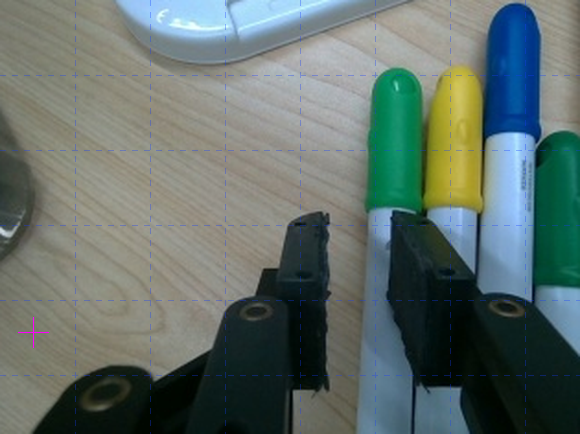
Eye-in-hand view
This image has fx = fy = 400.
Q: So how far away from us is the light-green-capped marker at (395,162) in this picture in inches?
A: approx. 5 inches
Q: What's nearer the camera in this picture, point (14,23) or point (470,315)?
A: point (470,315)
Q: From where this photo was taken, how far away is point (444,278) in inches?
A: approx. 3 inches
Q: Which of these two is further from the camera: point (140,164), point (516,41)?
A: point (140,164)
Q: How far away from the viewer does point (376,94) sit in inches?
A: approx. 5 inches
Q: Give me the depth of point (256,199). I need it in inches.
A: approx. 5 inches
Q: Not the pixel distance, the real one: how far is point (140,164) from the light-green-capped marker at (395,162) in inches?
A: approx. 3 inches
